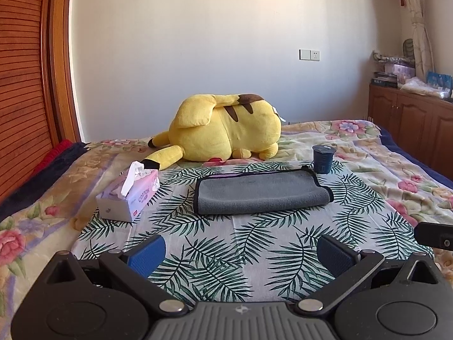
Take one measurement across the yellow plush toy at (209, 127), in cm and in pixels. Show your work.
True span ≈ 21.5 cm
Edges: (206, 94), (212, 158)
Span in the image = √((212 - 206)² + (158 - 94)²) = 64 px
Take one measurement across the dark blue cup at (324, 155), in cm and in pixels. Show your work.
True span ≈ 7.9 cm
Edges: (324, 145), (324, 174)
Span in the image = 174 - 145 = 29 px
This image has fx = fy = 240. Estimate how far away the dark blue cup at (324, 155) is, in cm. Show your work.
Depth = focal length · true span / span in the image = 240 · 7.9 / 29 = 65.4 cm
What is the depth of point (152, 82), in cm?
155.6
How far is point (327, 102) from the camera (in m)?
1.768
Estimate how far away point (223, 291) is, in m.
0.294
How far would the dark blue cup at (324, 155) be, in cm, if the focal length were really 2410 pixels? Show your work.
Depth = focal length · true span / span in the image = 2410 · 7.9 / 29 = 656.5 cm
